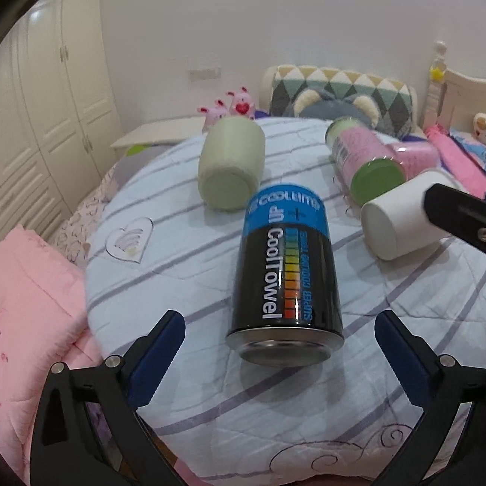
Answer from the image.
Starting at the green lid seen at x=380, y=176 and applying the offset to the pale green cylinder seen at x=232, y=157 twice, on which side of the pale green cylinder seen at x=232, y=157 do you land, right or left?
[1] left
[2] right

[1]

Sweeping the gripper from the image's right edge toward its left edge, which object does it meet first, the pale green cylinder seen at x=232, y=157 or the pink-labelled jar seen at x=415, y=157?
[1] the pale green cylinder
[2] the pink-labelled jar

[2]

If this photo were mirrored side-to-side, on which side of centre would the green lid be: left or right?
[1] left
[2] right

[1]

